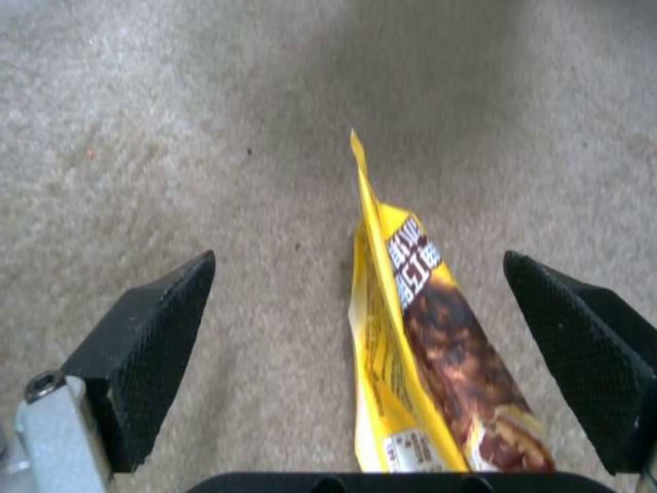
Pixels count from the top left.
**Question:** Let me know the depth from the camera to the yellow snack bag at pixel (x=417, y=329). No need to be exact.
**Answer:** 15 centimeters.

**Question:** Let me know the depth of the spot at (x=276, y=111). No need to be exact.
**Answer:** 23 centimeters.

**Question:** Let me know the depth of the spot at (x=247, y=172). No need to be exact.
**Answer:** 21 centimeters.

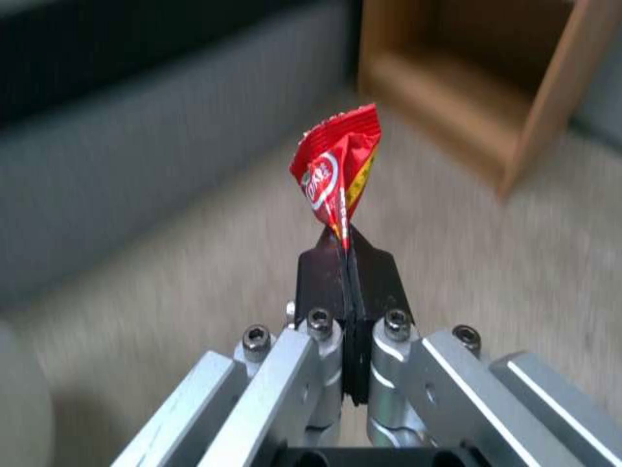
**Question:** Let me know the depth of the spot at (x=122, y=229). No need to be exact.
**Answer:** 51 centimeters.

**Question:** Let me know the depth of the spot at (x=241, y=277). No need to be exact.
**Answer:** 51 centimeters.

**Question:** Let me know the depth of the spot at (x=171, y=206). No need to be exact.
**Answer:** 55 centimeters.

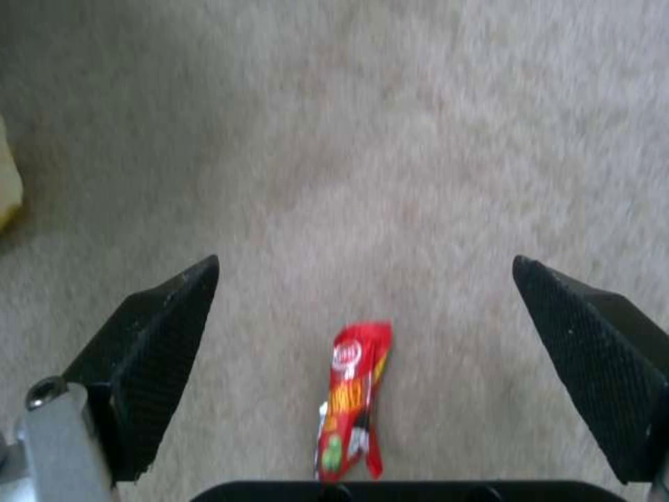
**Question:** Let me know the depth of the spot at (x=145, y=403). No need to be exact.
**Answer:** 8 centimeters.

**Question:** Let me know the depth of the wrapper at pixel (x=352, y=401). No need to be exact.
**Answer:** 20 centimeters.

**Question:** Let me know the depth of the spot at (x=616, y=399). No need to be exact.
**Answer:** 8 centimeters.

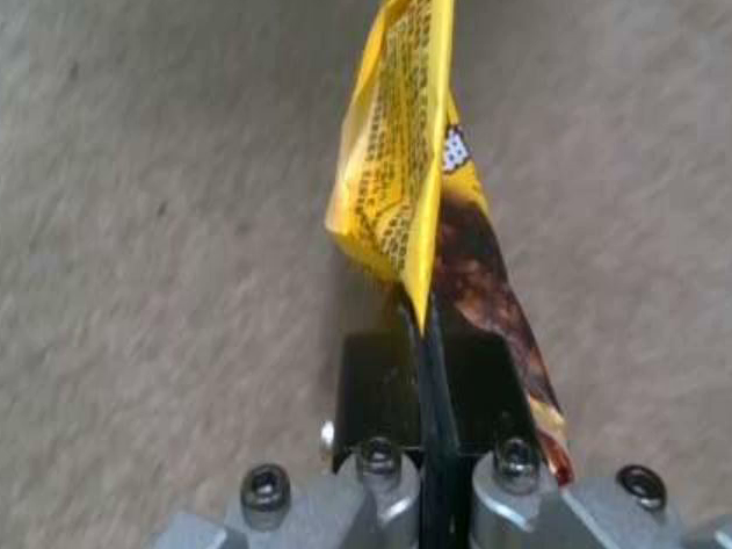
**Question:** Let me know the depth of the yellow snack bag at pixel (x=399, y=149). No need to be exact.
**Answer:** 14 centimeters.

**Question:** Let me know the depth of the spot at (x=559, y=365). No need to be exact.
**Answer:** 18 centimeters.

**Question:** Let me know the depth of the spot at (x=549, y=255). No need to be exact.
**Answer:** 20 centimeters.

